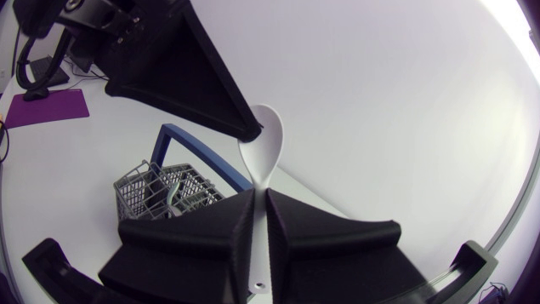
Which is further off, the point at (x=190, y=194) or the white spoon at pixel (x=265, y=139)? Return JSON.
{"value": "point at (x=190, y=194)"}
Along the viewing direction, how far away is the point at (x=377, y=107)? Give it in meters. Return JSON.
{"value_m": 0.594}
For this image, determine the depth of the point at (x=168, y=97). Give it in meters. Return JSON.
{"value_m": 0.080}
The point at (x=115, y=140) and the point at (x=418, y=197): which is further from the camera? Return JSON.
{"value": "point at (x=418, y=197)"}
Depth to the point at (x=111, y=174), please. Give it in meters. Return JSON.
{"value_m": 0.322}
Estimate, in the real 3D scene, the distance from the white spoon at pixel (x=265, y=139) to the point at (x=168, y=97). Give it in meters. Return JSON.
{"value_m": 0.057}
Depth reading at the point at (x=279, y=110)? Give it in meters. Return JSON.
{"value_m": 0.746}
